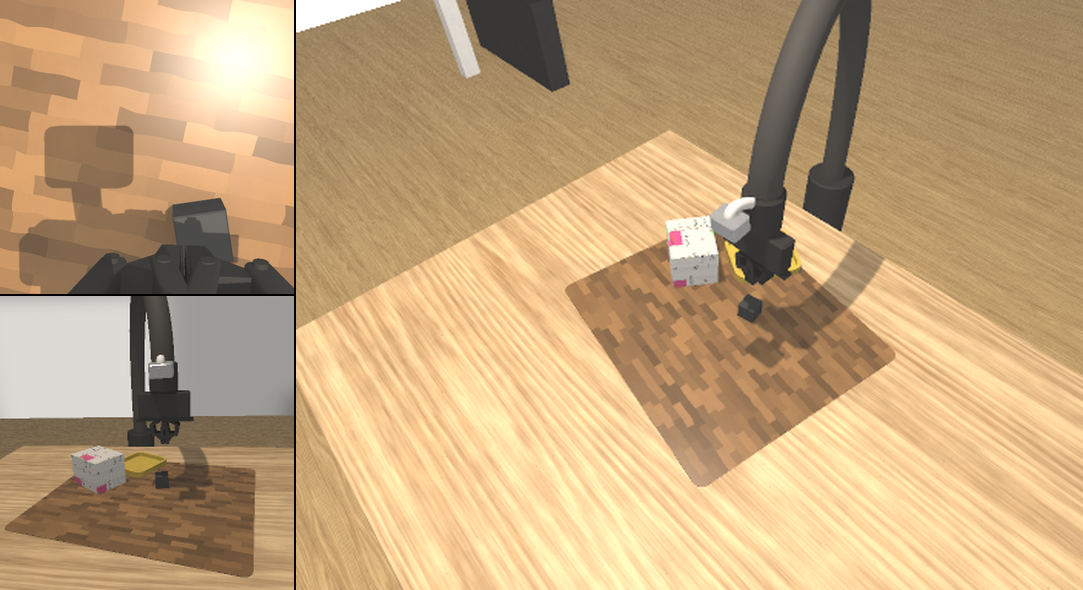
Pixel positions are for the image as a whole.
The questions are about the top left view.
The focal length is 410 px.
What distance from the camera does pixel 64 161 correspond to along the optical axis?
0.244 meters

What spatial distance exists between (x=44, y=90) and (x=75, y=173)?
5.2 centimetres

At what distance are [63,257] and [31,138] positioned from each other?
7.4 cm

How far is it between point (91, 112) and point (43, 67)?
37 mm

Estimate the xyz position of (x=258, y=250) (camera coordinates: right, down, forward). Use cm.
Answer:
(6.6, 6.1, 24.2)

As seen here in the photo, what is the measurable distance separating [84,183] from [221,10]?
4.96 inches

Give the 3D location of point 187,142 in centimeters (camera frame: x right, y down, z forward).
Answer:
(2.4, -0.2, 23.8)

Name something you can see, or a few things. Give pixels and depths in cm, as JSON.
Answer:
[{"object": "cube", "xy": [204, 227], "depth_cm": 21.3}]

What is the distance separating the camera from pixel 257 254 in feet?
0.794

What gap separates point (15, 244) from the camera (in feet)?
0.824

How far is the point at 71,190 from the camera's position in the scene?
245 millimetres

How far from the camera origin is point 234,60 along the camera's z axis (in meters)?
0.231

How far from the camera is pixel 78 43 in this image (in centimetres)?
23.6

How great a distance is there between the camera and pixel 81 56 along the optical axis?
0.776 ft

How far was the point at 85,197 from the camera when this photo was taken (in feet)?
0.804
